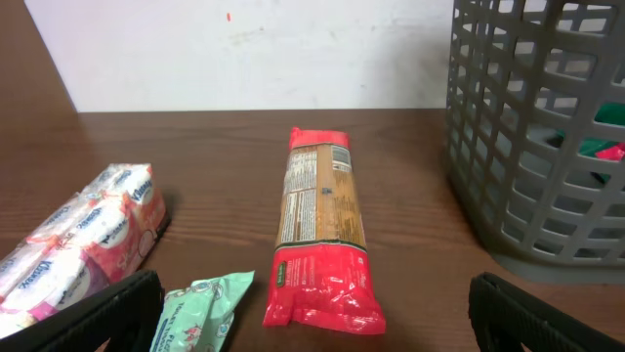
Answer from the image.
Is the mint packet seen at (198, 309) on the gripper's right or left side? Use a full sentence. The side of the gripper that the mint packet seen at (198, 309) is on is the left.
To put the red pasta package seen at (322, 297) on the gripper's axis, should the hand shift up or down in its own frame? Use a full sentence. For pointing at the red pasta package seen at (322, 297), the required vertical shift in the gripper's frame is down.
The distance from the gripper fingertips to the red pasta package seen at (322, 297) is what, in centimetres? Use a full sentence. The gap from the gripper tips to the red pasta package seen at (322, 297) is around 16.0 centimetres.
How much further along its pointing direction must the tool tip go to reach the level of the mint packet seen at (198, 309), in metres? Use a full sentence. The forward distance from the fingertips along the gripper's axis to the mint packet seen at (198, 309) is 0.083 metres.
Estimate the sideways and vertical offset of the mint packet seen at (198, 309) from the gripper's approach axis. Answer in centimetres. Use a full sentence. The alignment correction needed for the mint packet seen at (198, 309) in the gripper frame is 7.9 centimetres to the left and 10.5 centimetres down.
